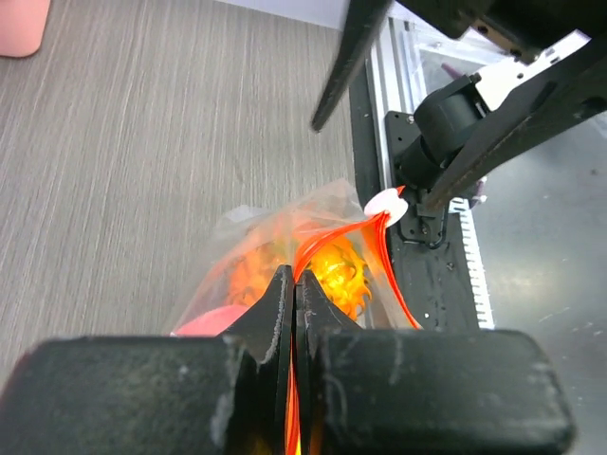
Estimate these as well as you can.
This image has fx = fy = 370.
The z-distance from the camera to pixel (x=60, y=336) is 329 millimetres.
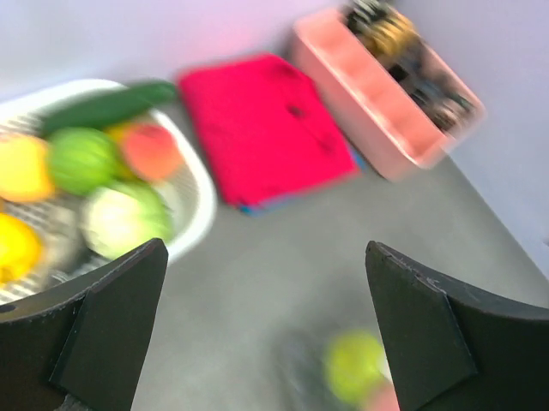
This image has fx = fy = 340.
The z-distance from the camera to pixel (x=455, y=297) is 83 millimetres.
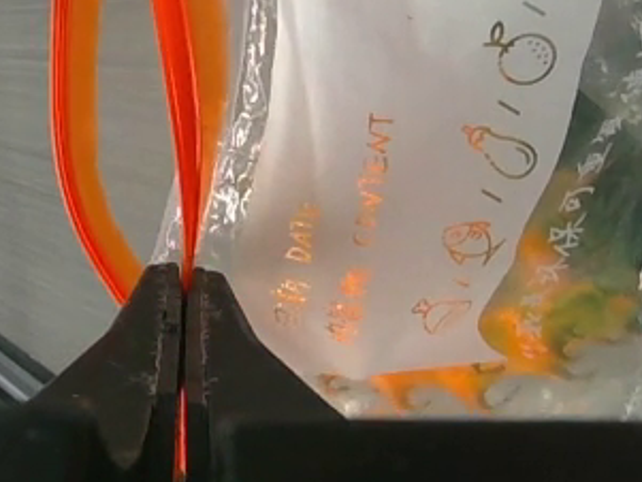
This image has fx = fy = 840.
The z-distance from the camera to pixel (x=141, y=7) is 412 millimetres.
